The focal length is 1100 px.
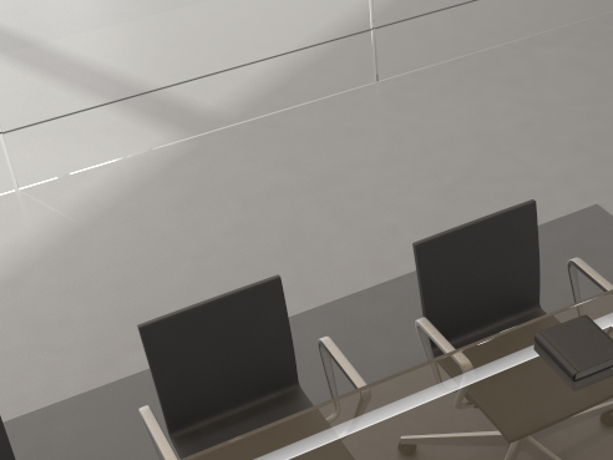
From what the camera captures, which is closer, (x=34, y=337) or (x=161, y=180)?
(x=34, y=337)

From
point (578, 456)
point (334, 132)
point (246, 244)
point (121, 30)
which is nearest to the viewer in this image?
point (578, 456)

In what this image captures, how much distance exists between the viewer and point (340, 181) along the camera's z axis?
4.99 metres

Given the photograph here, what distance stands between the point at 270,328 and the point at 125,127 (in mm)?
2354

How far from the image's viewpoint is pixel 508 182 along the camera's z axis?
485cm

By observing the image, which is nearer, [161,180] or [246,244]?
[246,244]

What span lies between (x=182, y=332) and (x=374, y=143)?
239 centimetres

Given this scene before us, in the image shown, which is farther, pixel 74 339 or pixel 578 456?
pixel 74 339

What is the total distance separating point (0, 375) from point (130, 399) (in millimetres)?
536

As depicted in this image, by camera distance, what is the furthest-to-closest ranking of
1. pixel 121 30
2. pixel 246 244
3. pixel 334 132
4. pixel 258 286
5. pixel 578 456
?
pixel 334 132 → pixel 121 30 → pixel 246 244 → pixel 258 286 → pixel 578 456

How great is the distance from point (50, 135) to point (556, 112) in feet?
7.83

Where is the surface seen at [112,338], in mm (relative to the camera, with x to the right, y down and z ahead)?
(-735, 413, 4229)

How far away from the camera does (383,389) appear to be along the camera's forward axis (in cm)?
281

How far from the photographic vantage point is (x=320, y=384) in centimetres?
390

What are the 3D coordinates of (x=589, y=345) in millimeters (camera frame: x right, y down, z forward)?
(734, 300, 2821)

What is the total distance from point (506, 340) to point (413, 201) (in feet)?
6.35

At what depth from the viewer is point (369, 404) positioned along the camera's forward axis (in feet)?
9.09

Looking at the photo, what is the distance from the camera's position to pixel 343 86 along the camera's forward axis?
5661 mm

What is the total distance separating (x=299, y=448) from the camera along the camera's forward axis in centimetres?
267

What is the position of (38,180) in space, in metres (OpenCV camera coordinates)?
(-1.24, -0.23, 5.20)

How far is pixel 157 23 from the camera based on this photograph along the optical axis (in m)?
5.06

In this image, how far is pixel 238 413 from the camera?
10.5ft

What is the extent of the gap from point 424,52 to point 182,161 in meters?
1.43
